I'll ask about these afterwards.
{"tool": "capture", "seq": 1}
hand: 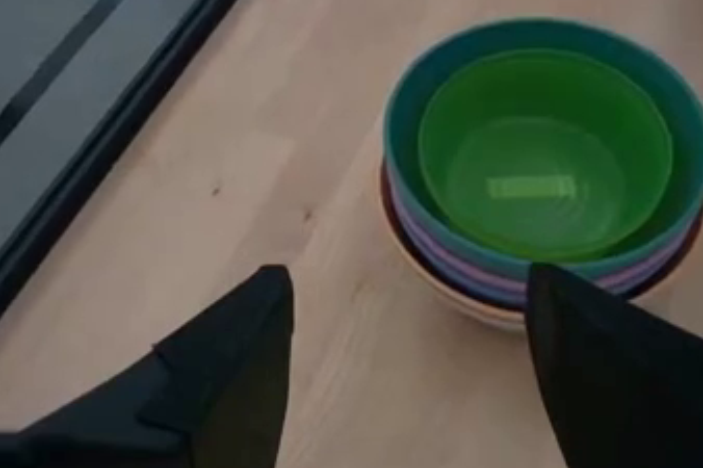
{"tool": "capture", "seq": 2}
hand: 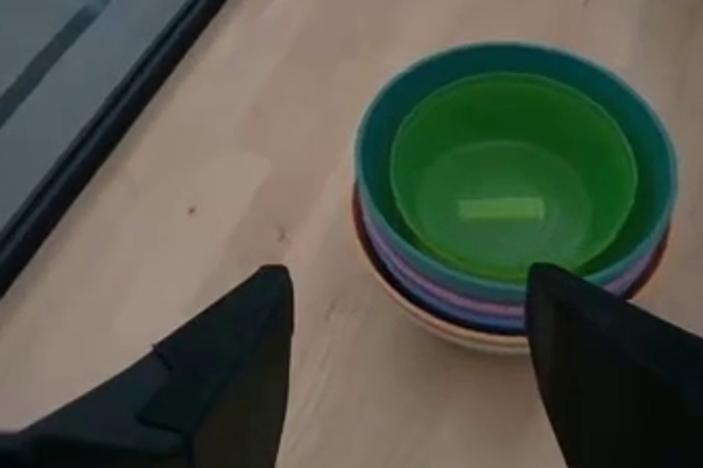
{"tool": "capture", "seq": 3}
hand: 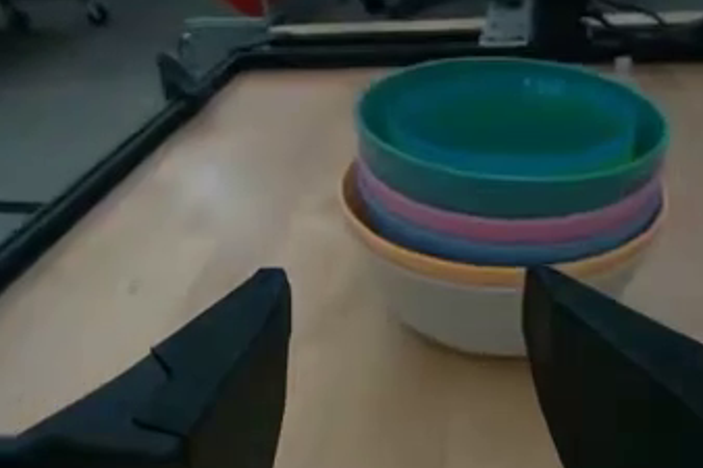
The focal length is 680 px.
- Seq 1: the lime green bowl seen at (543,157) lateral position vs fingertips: Right by 9.1 cm.
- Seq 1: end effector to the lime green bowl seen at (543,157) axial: 24.9 cm.
